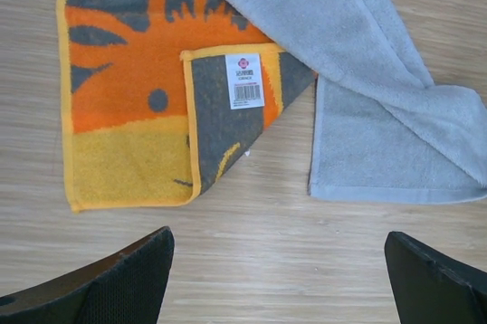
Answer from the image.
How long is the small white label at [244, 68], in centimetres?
4.8 cm
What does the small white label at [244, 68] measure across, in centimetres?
3.0 cm
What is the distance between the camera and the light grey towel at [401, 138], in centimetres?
35.5 cm
